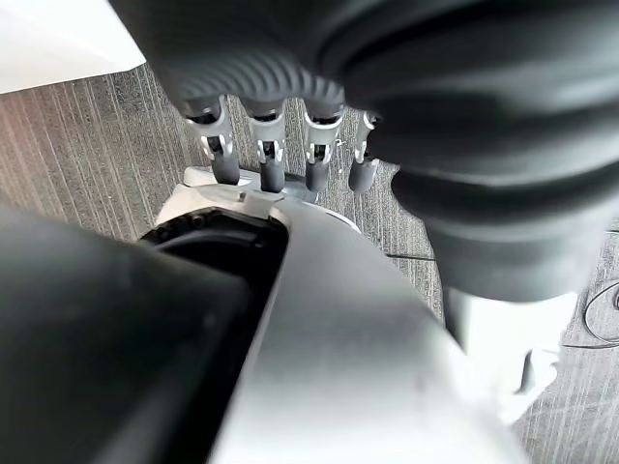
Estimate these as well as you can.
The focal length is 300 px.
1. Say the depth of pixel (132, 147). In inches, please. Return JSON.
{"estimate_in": 26}
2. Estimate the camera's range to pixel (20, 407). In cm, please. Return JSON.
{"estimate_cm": 3}
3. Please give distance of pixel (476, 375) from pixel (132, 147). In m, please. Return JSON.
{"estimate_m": 0.79}
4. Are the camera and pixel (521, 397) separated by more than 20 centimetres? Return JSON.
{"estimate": false}
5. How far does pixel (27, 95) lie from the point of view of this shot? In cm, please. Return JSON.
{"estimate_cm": 62}
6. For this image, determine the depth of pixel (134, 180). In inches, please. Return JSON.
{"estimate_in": 27}
